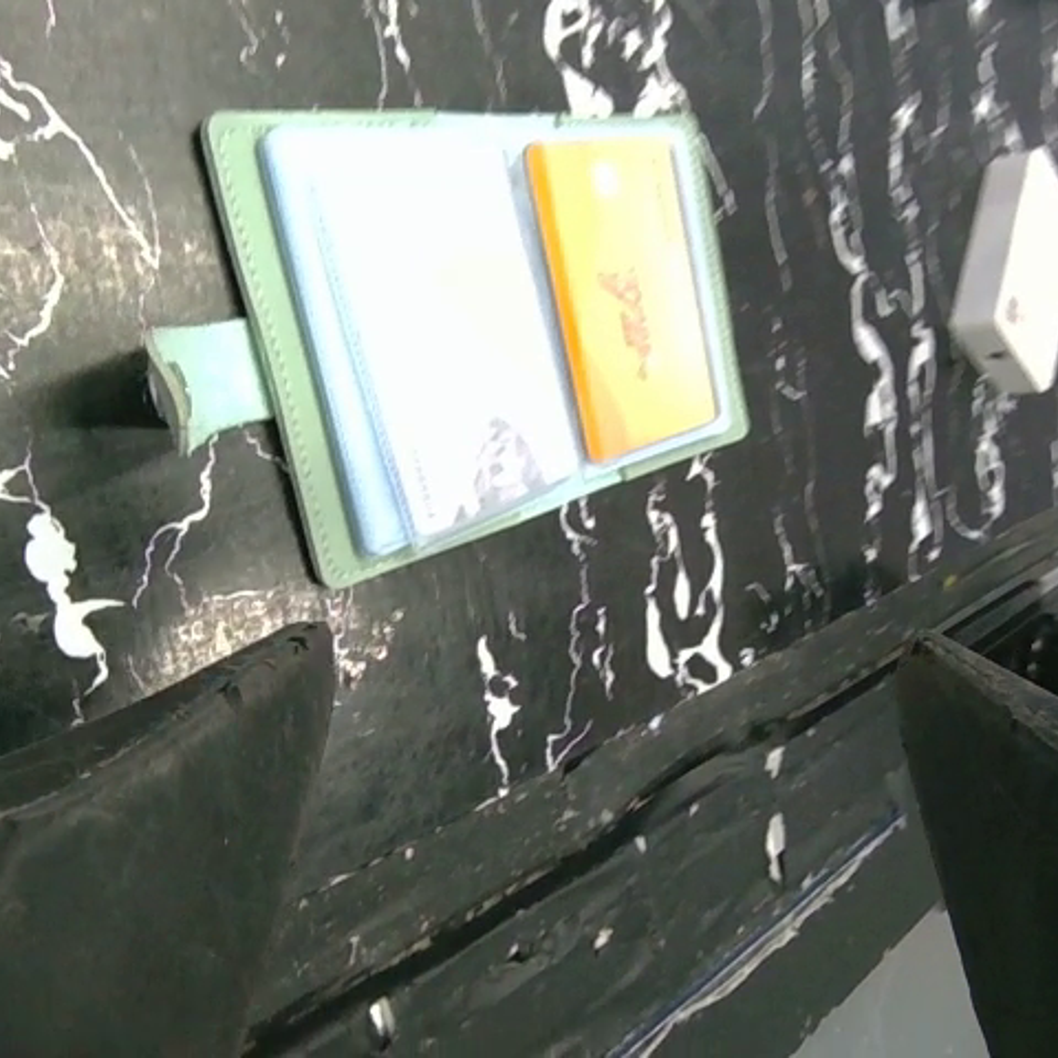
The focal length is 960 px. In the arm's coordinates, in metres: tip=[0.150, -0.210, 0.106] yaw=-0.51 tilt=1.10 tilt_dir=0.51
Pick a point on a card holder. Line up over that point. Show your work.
Card holder: at (353, 516)
Where the gripper would land: (308, 609)
Offset right in the picture ≈ 0.008 m
Offset up in the picture ≈ 0.021 m
Picture right, in the arm's axes = (cos(yaw), sin(yaw)) = (cos(-0.51), sin(-0.51)) = (0.873, -0.488)
Picture up, in the arm's axes = (-sin(yaw), cos(yaw)) = (0.488, 0.873)
Move = offset right * picture right + offset up * picture up = 0.008 * (0.873, -0.488) + 0.021 * (0.488, 0.873) = (0.017, 0.014) m
Goal = tip + move = (0.150, -0.210) + (0.017, 0.014) = (0.167, -0.196) m
Distance to move = sqrt(0.017^2 + 0.014^2) = 0.022 m
Lined up before the move (within 0.02 m)? 0.022 >= 0.02, so no
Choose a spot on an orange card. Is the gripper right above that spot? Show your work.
Orange card: at (607, 199)
Where the gripper would land: (308, 609)
Offset right in the picture ≈ 0.084 m
Offset up in the picture ≈ 0.110 m
Picture right, in the arm's axes = (cos(yaw), sin(yaw)) = (cos(-0.51), sin(-0.51)) = (0.873, -0.488)
Picture up, in the arm's axes = (-sin(yaw), cos(yaw)) = (0.488, 0.873)
Move = offset right * picture right + offset up * picture up = 0.084 * (0.873, -0.488) + 0.110 * (0.488, 0.873) = (0.127, 0.055) m
Goal = tip + move = (0.150, -0.210) + (0.127, 0.055) = (0.277, -0.155) m
Distance to move = sqrt(0.127^2 + 0.055^2) = 0.138 m
Lined up (within 0.02 m)? 0.138 >= 0.02, so no
